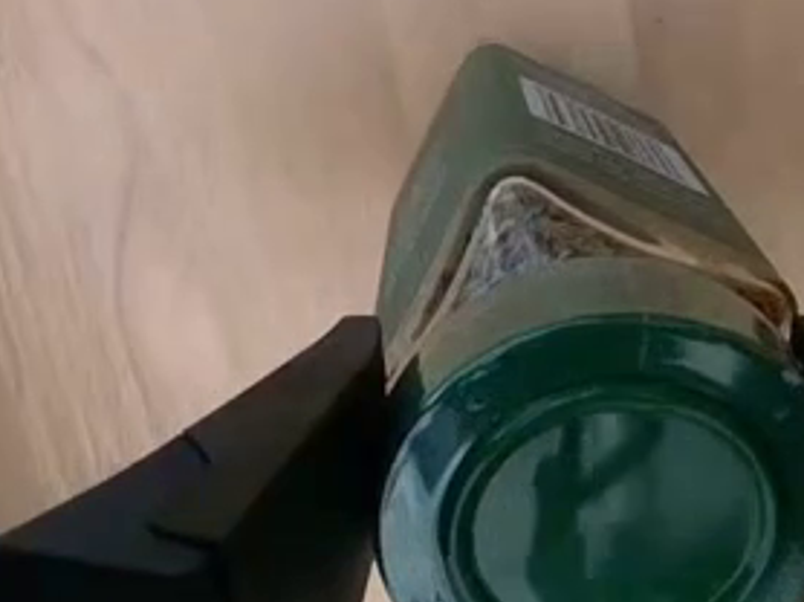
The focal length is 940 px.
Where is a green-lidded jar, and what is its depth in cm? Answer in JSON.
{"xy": [611, 513], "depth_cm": 8.6}
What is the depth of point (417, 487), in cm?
8.3
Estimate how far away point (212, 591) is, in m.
0.06
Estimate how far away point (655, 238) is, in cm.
10.3
